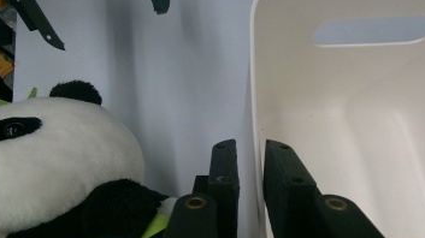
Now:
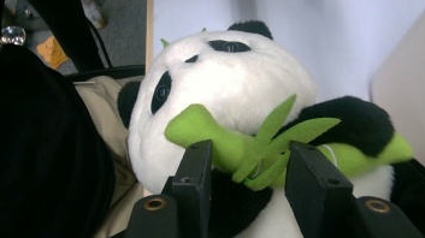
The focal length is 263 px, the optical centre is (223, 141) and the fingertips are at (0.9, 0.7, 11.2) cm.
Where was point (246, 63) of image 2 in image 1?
[5, 156]
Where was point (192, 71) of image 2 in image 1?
out of view
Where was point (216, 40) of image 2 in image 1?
[4, 119]
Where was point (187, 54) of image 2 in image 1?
out of view
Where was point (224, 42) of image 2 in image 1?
[9, 123]
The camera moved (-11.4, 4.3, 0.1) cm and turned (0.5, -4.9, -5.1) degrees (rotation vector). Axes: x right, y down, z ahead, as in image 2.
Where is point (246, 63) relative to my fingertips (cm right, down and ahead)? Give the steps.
In image 1: (5, 156)
Lens distortion: small
Corrected for the turn = (5, 156) rotated by (-0.5, 4.9, 5.1) degrees = (40, 140)
Disparity in x = 40 − 246 = -206 px
Pixels from centre = 40 − 223 = -183 px
Depth = (focal length × move right − pixels from centre × move ahead) / disparity = (263 × (-11.4) − (-183) × 0.1) / (-206) = (-2998.2 − (-18.3)) / (-206) = -2979.9 / (-206) = 14.5 cm
Right of the camera = (x − centre x) × depth / focal length = (246 − 223) × 14.5 / 263 = 1.3 cm
Down from the camera = (y − centre y) × depth / focal length = (63 − 141) × 14.5 / 263 = -4.3 cm
Offset = (right, down, depth) − fingertips = (1.3, -4.3, 14.5) − (0.9, 0.7, 11.2) = (0.4, -5.0, 3.3) cm
Is that point where the fingertips would close? no
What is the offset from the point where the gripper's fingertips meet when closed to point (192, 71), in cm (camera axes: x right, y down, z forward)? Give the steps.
In image 1: out of view, so can't triangulate
Estimated depth ≈ 13.9 cm
Right of the camera = (x − centre x) × depth / focal length = (192 − 223) × 13.9 / 263 = -1.6 cm
Down from the camera = (y − centre y) × depth / focal length = (71 − 141) × 13.9 / 263 = -3.7 cm
Offset = (right, down, depth) − fingertips = (-1.6, -3.7, 13.9) − (0.9, 0.7, 11.2) = (-2.5, -4.4, 2.7) cm
Is that point where the fingertips would close? no
